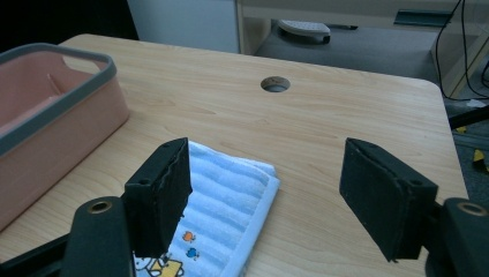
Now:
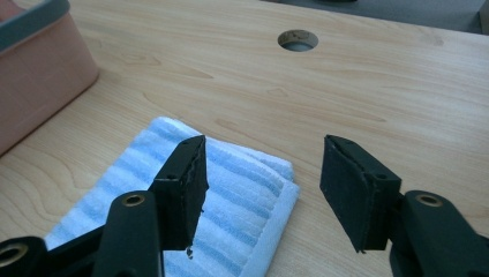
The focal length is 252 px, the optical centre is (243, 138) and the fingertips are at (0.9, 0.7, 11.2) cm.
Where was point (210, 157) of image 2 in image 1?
[219, 164]
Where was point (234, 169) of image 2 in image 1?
[237, 171]
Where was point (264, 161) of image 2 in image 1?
[256, 165]
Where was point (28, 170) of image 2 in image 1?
[87, 183]
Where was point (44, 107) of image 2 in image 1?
[95, 139]
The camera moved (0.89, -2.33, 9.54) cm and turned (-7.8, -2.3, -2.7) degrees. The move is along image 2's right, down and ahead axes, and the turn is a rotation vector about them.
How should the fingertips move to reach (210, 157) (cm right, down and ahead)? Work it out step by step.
In image 1: (219, 164)
Lens distortion: small
Without the rotation = (219, 164) rotated by (7.8, 2.3, 2.7) degrees = (229, 129)
Shift in y = 129 − 157 = -28 px
Pixels from centre = 129 − 138 = -9 px
Depth = (focal length × move down − pixels from centre × move ahead) ÷ shift = (252 × (-2.33) − (-9) × 9.54) ÷ (-28) = (-587.16 − (-85.86)) ÷ (-28) = -501.3 ÷ (-28) = 17.9 cm
Right of the camera = (x − centre x) × depth ÷ focal length = (210 − 243) × 17.9 ÷ 252 = -2.3 cm
Down from the camera = (y − centre y) × depth ÷ focal length = (157 − 138) × 17.9 ÷ 252 = 1.3 cm
From the fingertips = (right, down, depth) − fingertips = (-2.3, 1.3, 17.9) − (0.9, 0.7, 11.2) = (-3.2, 0.6, 6.7) cm
Between the fingers? no
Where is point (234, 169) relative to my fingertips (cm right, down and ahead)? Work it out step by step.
In image 1: (237, 171)
Lens distortion: small
Without the rotation = (237, 171) rotated by (7.8, 2.3, 2.7) degrees = (246, 136)
Shift in y = 136 − 169 = -33 px
Pixels from centre = 136 − 138 = -2 px
Depth = (focal length × move down − pixels from centre × move ahead) ÷ shift = (252 × (-2.33) − (-2) × 9.54) ÷ (-33) = (-587.16 − (-19.08)) ÷ (-33) = -568.08 ÷ (-33) = 17.2 cm
Right of the camera = (x − centre x) × depth ÷ focal length = (234 − 243) × 17.2 ÷ 252 = -0.6 cm
Down from the camera = (y − centre y) × depth ÷ focal length = (169 − 138) × 17.2 ÷ 252 = 2.1 cm
From the fingertips = (right, down, depth) − fingertips = (-0.6, 2.1, 17.2) − (0.9, 0.7, 11.2) = (-1.5, 1.4, 6.0) cm
Between the fingers? no
